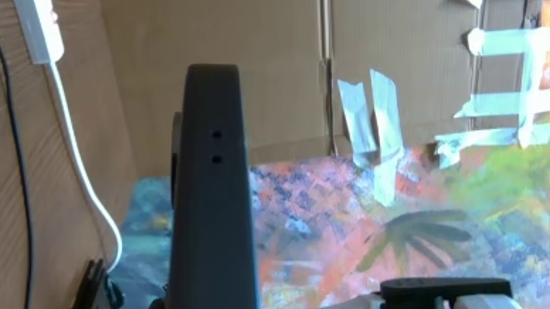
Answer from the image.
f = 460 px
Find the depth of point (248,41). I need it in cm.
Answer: 93.9 cm
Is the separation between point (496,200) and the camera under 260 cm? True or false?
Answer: True
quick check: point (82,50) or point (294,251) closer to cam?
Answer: Point (82,50)
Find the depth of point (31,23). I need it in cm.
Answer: 48.8 cm
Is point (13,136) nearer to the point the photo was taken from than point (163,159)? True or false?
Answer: True
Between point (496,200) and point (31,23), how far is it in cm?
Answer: 109.8 cm
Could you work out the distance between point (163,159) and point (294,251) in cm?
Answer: 41.1 cm
